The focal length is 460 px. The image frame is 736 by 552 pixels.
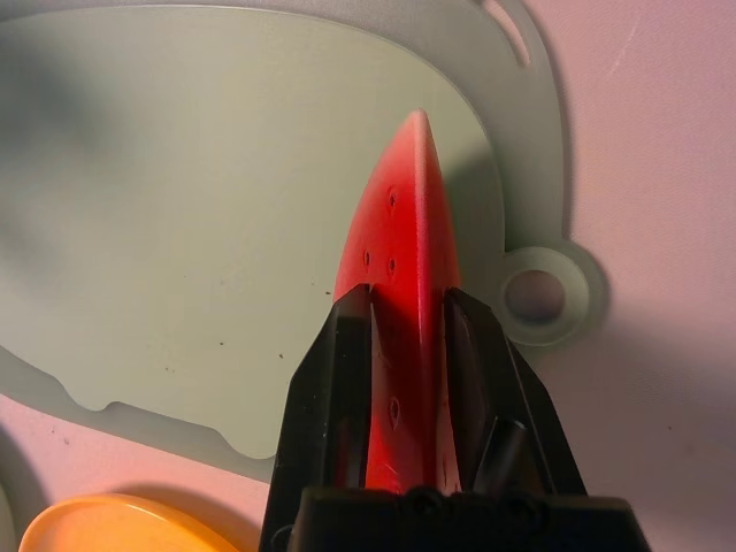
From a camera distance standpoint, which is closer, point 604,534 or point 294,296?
point 604,534

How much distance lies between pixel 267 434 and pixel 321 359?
126mm

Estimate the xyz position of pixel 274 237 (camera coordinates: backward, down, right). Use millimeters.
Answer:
(-175, -16, -36)

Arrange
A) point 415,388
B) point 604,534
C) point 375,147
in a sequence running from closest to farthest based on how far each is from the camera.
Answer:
point 604,534 → point 415,388 → point 375,147

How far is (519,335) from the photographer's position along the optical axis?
155 mm

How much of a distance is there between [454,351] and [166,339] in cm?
15.4

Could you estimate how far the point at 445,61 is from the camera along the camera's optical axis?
144 millimetres

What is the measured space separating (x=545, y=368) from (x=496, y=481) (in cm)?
8.6

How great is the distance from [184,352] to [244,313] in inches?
1.59

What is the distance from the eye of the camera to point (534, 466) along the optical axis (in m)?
0.071

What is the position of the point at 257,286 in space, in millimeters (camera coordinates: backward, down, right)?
(-184, 3, -45)

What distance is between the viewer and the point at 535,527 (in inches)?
2.26

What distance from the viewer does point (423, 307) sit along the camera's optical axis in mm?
102

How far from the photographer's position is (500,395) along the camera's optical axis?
0.264 ft

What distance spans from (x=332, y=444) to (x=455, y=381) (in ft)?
0.115

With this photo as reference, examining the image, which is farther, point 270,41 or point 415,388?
point 270,41

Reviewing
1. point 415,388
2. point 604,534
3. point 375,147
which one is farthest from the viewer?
point 375,147

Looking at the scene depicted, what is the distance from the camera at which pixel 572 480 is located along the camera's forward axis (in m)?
0.071

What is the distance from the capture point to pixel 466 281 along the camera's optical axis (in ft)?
0.526

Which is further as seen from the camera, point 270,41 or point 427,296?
point 270,41

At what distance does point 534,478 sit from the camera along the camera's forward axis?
7.1cm

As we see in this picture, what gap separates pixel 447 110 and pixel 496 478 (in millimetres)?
111

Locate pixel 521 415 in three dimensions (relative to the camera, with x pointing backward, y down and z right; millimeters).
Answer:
(-77, 23, 26)
